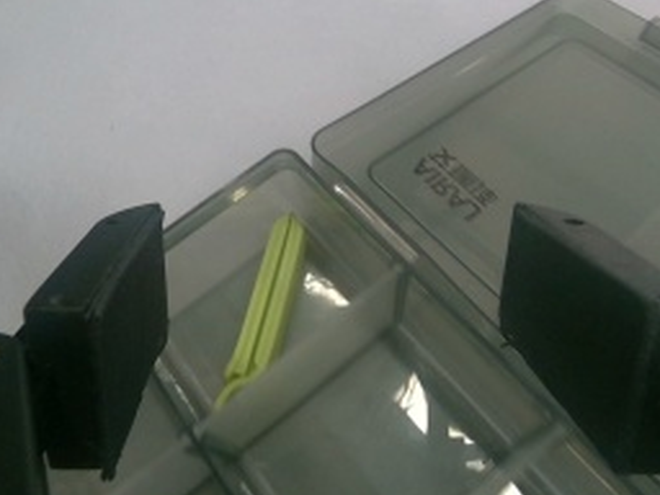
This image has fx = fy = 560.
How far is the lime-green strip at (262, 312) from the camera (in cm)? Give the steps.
Actual span ≈ 1.2 cm
Endpoints: (248, 308), (287, 320)
Span in pixels = √((287 − 248)² + (320 − 308)²) = 41 px
Distance = focal length × actual span / span in pixels = 560 × 1.2 / 41 = 16.4 cm
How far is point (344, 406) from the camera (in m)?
0.16
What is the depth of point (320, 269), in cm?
18.3
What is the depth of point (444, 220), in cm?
17.8
